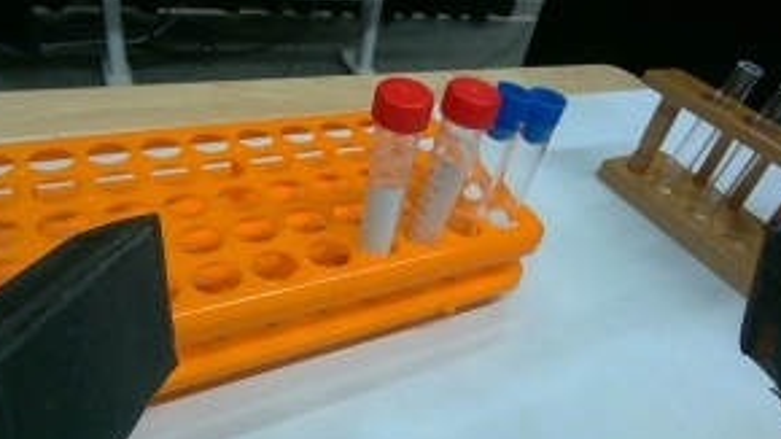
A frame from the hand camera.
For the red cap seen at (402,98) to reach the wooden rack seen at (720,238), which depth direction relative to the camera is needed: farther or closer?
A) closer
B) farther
B
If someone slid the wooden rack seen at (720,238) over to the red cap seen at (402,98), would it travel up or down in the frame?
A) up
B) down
A
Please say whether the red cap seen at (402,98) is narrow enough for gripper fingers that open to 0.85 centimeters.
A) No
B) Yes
A
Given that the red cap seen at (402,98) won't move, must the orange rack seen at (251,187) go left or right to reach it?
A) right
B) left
A
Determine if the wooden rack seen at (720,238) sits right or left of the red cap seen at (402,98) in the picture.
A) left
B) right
B
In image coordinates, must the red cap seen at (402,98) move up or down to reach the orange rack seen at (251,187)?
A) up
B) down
B
